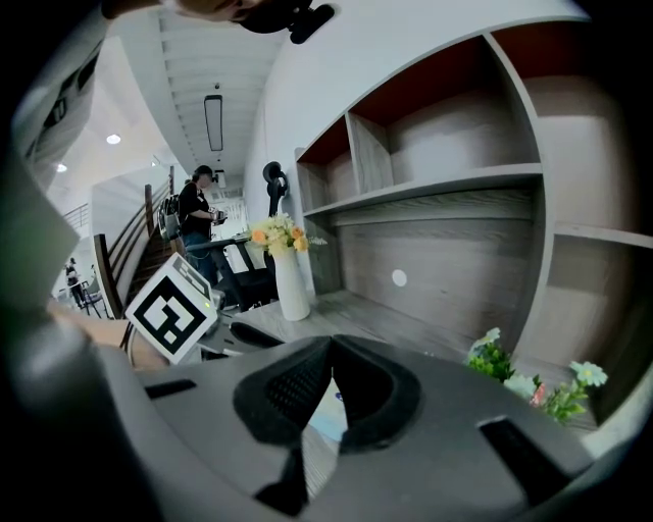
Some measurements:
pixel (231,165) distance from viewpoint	289.3 cm
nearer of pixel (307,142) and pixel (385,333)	Pixel (385,333)
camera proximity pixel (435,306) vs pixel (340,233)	Pixel (435,306)
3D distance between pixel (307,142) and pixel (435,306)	87.2 cm
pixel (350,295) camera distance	62.2 cm
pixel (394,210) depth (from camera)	37.6 cm
